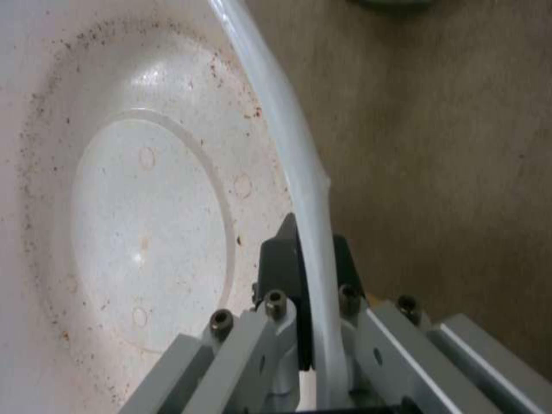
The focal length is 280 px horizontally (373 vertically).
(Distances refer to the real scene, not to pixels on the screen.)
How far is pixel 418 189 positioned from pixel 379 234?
168 mm

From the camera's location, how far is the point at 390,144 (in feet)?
2.951

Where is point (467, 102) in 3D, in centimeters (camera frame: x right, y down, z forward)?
(54.5, -22.2, 79.1)

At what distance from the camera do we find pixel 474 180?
2.627 ft

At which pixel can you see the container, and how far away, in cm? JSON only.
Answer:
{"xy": [144, 218], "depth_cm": 18.2}

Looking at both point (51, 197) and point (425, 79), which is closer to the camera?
point (51, 197)

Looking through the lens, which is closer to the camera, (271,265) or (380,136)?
(271,265)

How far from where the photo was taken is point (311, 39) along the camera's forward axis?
0.984 metres

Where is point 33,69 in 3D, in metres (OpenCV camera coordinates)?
(-0.144, -0.061, 0.165)

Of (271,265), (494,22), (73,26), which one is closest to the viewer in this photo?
(271,265)

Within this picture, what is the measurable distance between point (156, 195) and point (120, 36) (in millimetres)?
73

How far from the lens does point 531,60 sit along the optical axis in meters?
0.717

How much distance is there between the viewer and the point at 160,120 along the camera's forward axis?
0.569 feet

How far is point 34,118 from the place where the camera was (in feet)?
0.577

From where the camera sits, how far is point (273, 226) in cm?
16.2

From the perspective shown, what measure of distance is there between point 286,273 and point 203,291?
3.55 inches

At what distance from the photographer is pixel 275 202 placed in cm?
16.0

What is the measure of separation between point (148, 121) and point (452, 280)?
95.6 centimetres
